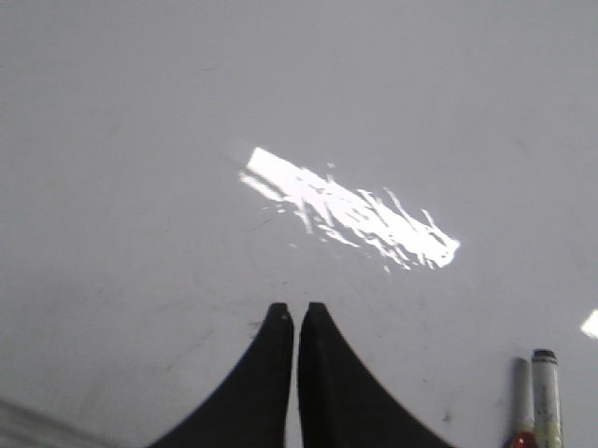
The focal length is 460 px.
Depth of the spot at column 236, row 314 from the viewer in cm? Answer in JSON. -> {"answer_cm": 25.2}
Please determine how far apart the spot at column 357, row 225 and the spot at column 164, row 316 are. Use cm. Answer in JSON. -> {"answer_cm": 12.8}
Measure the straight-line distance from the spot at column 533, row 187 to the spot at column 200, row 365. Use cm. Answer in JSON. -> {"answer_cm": 28.8}
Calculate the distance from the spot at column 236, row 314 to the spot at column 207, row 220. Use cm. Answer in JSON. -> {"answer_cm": 5.4}
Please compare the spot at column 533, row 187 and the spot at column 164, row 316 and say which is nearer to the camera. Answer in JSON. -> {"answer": "spot at column 164, row 316"}
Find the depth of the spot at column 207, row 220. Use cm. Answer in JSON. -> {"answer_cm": 25.8}
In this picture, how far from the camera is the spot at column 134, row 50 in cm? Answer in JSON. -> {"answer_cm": 26.6}
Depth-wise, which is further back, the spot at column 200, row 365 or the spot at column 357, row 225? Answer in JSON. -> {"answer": "spot at column 357, row 225"}
